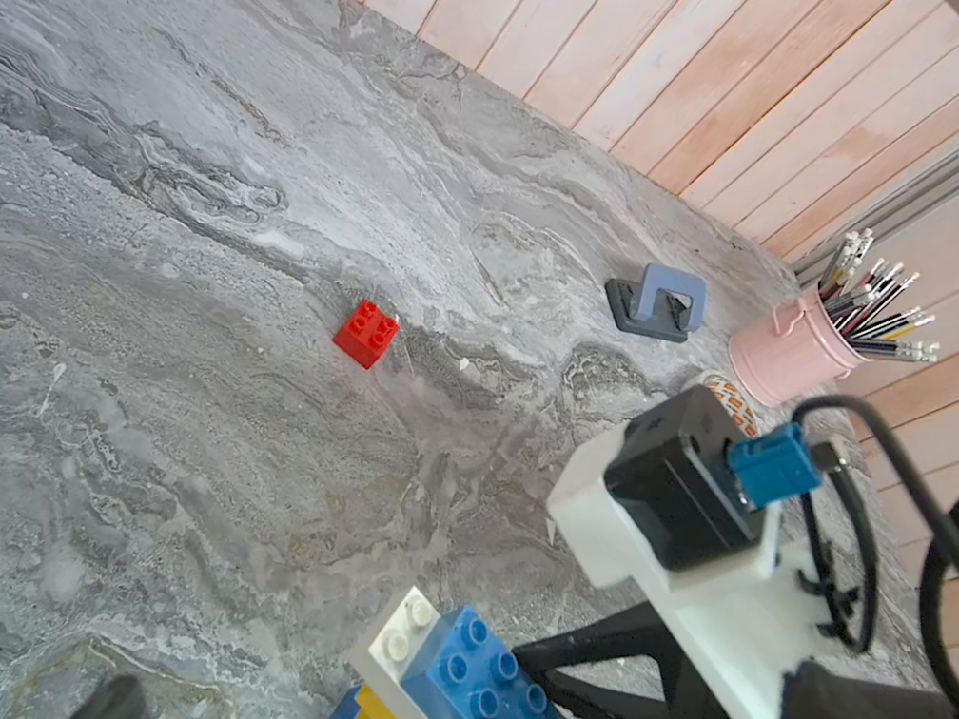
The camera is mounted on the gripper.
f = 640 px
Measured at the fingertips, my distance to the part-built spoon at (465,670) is 14.3cm.
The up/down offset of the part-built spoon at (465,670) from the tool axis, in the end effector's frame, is 11.2cm down.
